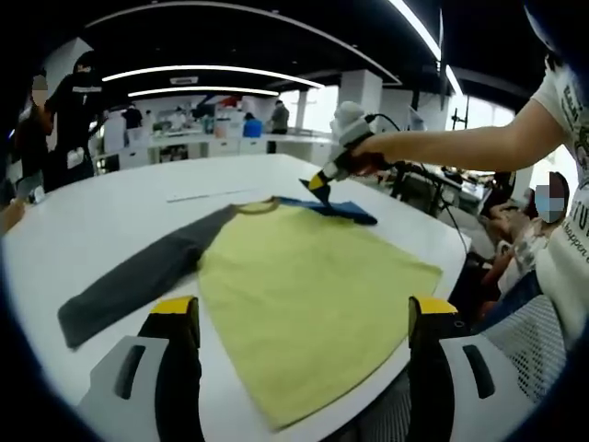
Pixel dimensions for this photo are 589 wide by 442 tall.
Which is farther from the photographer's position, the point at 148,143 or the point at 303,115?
the point at 303,115

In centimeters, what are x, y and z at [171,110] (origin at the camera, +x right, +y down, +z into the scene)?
(-371.7, -302.8, 402.7)

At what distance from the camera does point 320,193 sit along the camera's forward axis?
1.382ft

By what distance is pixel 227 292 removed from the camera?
232mm

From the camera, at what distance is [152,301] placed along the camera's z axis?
0.604 feet

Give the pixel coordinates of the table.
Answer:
(110,203)

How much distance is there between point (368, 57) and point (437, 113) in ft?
6.708

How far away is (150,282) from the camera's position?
0.207m

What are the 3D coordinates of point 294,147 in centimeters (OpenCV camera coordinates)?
(-14.3, -123.6, 332.8)

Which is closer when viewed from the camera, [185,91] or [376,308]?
[376,308]

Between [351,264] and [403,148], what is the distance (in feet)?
0.719

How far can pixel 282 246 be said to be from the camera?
0.342 m

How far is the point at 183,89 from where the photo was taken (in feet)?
13.831

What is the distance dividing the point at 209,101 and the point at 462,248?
21.544 ft

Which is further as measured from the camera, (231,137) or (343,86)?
(343,86)

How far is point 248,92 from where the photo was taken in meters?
5.371

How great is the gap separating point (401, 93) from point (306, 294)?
5343 millimetres

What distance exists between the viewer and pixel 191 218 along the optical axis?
1.278 ft
